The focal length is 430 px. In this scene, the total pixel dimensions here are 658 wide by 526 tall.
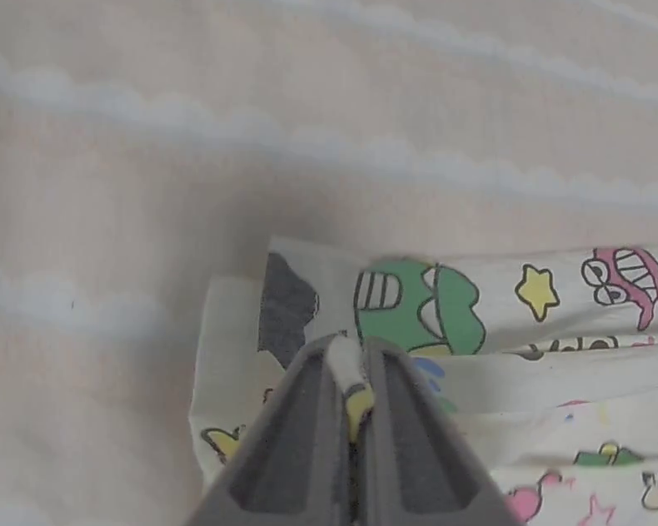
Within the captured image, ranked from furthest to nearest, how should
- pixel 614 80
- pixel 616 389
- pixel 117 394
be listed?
1. pixel 614 80
2. pixel 616 389
3. pixel 117 394

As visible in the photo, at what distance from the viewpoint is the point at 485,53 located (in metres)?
0.200

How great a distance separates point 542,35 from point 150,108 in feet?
0.726

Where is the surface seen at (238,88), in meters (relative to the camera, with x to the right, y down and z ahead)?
(-0.037, -0.069, 0.163)

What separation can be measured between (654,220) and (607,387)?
0.109m

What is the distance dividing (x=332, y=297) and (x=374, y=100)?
89 mm

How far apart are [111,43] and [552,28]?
0.812ft

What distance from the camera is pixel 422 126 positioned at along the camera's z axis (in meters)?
0.181

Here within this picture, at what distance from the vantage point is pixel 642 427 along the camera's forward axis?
169 mm

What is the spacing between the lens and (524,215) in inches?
7.33

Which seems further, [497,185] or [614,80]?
[614,80]

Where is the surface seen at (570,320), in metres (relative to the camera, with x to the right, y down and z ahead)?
(0.097, 0.028, 0.168)

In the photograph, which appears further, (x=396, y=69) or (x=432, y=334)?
(x=396, y=69)

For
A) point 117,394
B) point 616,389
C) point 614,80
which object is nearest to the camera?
point 117,394

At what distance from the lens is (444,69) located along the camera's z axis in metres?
0.191

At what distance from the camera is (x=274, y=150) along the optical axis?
0.533 feet

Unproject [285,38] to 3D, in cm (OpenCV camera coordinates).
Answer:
(-2.0, -9.7, 17.2)

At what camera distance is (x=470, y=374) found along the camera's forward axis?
145 mm

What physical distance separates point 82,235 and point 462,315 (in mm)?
136

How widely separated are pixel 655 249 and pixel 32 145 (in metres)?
0.290

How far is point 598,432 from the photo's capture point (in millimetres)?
162

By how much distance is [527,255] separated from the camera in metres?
0.181

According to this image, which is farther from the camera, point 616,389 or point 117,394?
point 616,389
